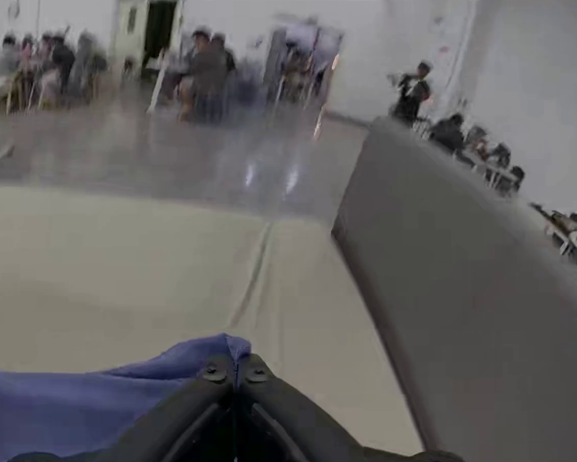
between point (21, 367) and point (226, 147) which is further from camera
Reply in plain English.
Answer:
Point (226, 147) is deeper.
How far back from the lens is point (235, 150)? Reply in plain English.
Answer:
3.37 meters, roughly.
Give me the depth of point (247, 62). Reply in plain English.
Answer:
Roughly 5.77 meters.
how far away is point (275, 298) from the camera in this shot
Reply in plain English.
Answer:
0.84 meters or so.
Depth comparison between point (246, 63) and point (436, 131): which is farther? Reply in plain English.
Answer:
Point (246, 63), by depth.
